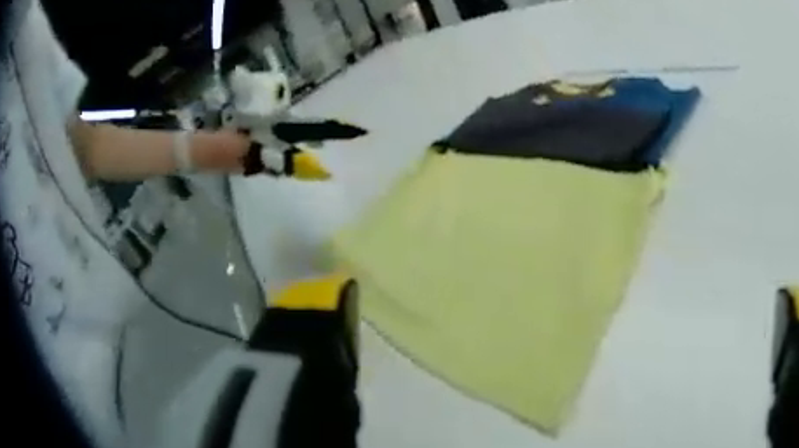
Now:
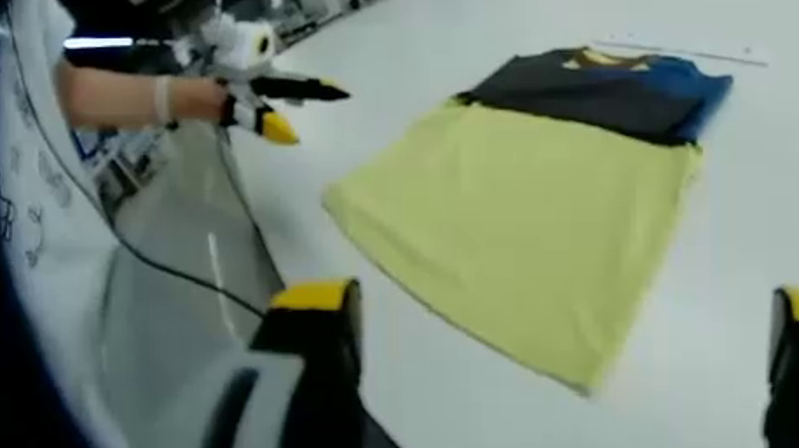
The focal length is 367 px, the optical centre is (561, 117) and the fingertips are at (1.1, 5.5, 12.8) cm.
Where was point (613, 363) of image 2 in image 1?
[577, 398]
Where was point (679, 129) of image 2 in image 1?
[643, 153]
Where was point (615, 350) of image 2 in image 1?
[579, 385]
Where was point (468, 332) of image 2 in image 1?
[445, 379]
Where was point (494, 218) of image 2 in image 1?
[466, 263]
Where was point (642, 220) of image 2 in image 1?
[606, 250]
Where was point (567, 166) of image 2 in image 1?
[533, 204]
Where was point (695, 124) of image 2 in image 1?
[659, 144]
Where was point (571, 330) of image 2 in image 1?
[537, 368]
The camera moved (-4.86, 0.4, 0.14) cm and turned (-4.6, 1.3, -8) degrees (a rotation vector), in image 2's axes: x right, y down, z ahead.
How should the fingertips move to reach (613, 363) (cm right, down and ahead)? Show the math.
In image 1: (577, 398)
Lens distortion: too large to triangulate
Depth by eye ≈ 18.3 cm
Right of the camera ≈ 3.1 cm
Down from the camera ≈ 14.8 cm
Offset = (right, down, depth) − fingertips = (3.1, 14.8, 18.3) − (1.1, 5.5, 12.8) = (2.0, 9.3, 5.5) cm
Between the fingers? no
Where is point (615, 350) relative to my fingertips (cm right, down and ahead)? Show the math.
In image 1: (579, 385)
Lens distortion: too large to triangulate
Depth by eye ≈ 18.9 cm
Right of the camera ≈ 3.3 cm
Down from the camera ≈ 14.1 cm
Offset = (right, down, depth) − fingertips = (3.3, 14.1, 18.9) − (1.1, 5.5, 12.8) = (2.2, 8.6, 6.1) cm
Between the fingers? no
